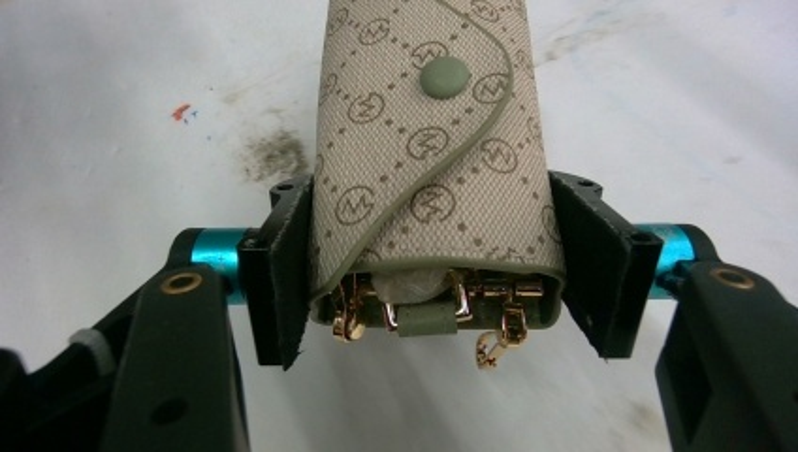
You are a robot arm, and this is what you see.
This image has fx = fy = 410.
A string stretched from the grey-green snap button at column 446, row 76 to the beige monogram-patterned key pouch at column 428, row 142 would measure 1.6cm.
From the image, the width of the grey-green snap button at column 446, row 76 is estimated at 1.1cm.
